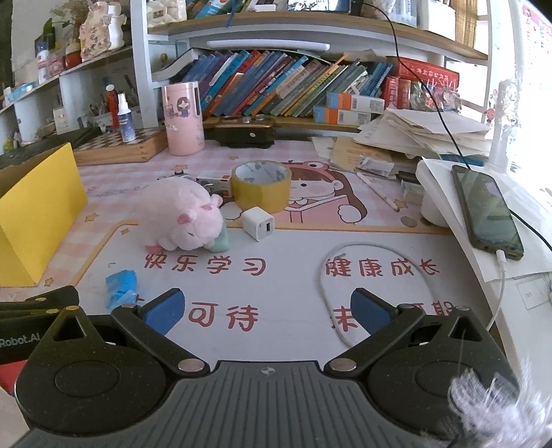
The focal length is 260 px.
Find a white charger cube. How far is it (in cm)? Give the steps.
Position in the image: (258, 223)
Edges: (244, 211), (271, 234)
Size in the image = sqrt((271 - 244)^2 + (234 - 211)^2) = 35 px
Actual size: about 4.1 cm
Distance = focal length * actual size / size in the image = 260 * 4.1 / 35 = 30.5 cm
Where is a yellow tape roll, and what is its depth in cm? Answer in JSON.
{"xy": [260, 186], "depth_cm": 31.9}
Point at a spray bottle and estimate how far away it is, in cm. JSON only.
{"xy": [125, 119], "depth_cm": 48.1}
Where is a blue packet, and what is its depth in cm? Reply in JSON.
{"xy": [119, 288], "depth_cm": 20.5}
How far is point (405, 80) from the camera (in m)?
0.559
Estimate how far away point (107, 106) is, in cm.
72.2
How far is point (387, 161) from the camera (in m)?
0.475
